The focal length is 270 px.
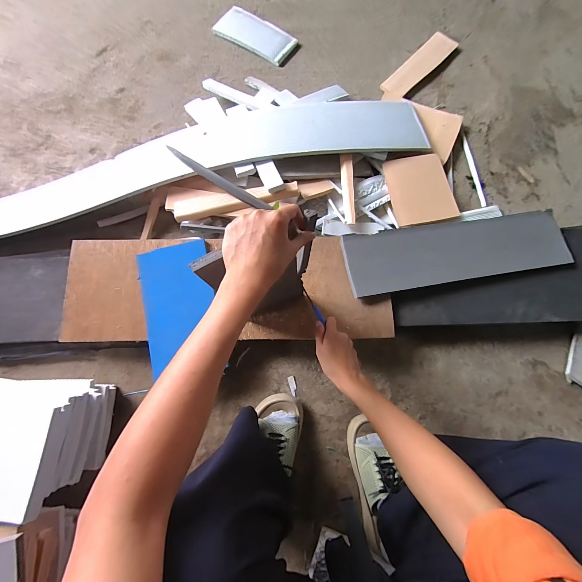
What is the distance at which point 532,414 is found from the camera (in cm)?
58.8

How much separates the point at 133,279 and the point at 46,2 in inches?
41.85

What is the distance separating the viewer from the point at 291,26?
868mm

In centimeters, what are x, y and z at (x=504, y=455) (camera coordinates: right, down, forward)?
(25.2, 19.4, 32.2)

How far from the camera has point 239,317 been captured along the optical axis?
26.5 centimetres

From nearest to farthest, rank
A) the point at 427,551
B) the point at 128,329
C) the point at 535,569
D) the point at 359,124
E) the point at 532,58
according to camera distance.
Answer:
the point at 535,569, the point at 427,551, the point at 128,329, the point at 359,124, the point at 532,58

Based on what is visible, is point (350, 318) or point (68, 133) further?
point (68, 133)

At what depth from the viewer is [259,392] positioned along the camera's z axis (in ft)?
1.992

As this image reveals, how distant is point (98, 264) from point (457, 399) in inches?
33.09

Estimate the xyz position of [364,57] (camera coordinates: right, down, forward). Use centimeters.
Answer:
(22.6, -72.2, 84.3)

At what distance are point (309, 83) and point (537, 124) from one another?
2.169ft

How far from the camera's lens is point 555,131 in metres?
0.775

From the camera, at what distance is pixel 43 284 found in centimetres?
61.3

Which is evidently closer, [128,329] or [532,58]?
[128,329]

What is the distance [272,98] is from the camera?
738 mm

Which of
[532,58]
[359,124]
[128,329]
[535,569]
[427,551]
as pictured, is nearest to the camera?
[535,569]

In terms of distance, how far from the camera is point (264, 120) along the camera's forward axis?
67.9 cm

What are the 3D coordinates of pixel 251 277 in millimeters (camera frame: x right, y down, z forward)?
(-40, -13, 276)

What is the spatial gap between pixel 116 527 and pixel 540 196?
1033 millimetres

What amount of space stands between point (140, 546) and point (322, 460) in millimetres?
465

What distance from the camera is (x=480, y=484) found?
27.6 cm

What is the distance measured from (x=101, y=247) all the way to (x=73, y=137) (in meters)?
0.415

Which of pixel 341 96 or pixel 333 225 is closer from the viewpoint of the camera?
pixel 333 225
